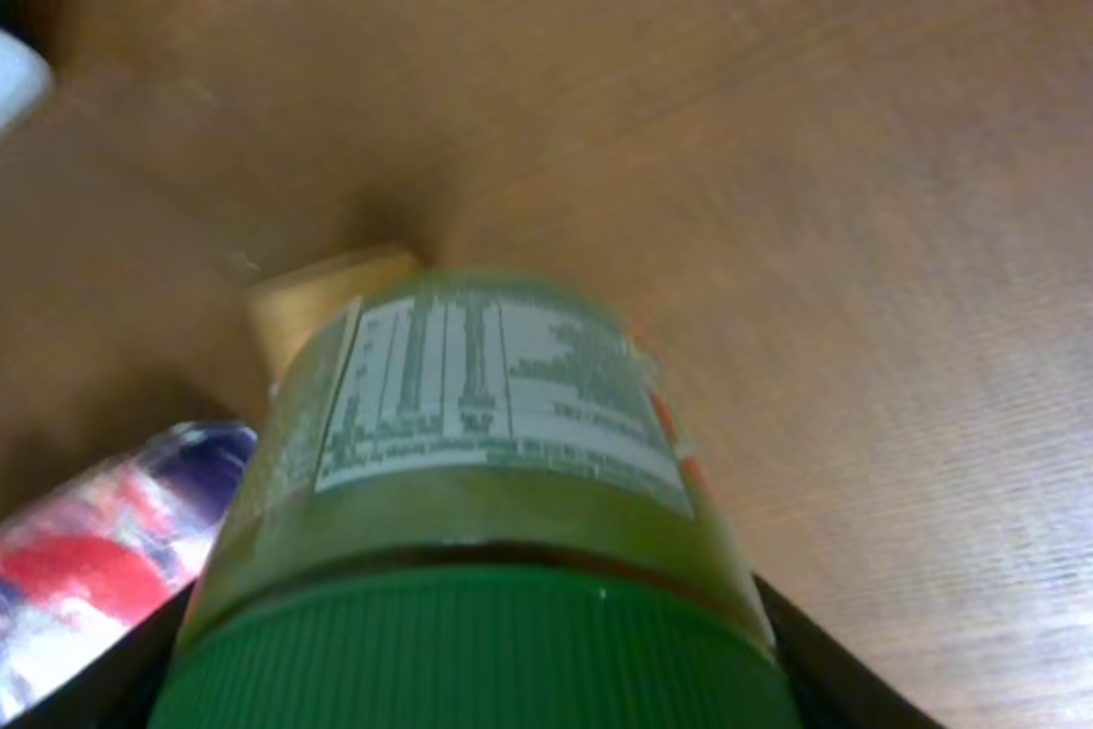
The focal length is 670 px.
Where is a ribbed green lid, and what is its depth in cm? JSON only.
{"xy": [463, 649], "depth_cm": 5.3}
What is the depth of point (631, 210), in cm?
18.5
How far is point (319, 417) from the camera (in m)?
0.082
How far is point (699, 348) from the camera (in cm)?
18.7
